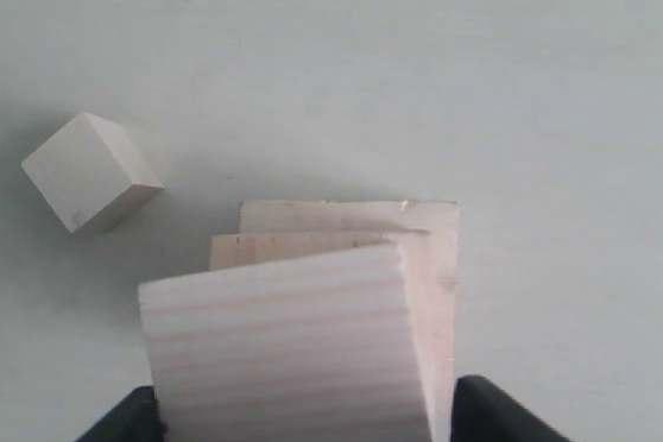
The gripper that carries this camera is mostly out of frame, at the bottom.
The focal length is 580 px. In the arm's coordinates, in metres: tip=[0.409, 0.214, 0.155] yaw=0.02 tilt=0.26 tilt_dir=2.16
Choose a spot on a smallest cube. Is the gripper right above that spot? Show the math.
Smallest cube: pixel (87, 171)
Going straight down, the gripper lands at: (309, 427)
Offset right in the image ≈ -0.121 m
Offset up in the image ≈ 0.051 m
Image right, in the arm's axes = (cos(yaw), sin(yaw)) = (cos(0.02), sin(0.02)) = (1.000, 0.020)
Image up, in the arm's axes = (-sin(yaw), cos(yaw)) = (-0.020, 1.000)
Move = offset right · image right + offset up · image up = -0.121 · (1.000, 0.020) + 0.051 · (-0.020, 1.000) = (-0.122, 0.049) m
Target = tip + move = (0.409, 0.214) + (-0.122, 0.049) = (0.287, 0.263) m
Distance to move = √((-0.122)² + 0.049²) = 0.131 m
Lined up (within 0.02 m)? 0.131 ≥ 0.02, so no
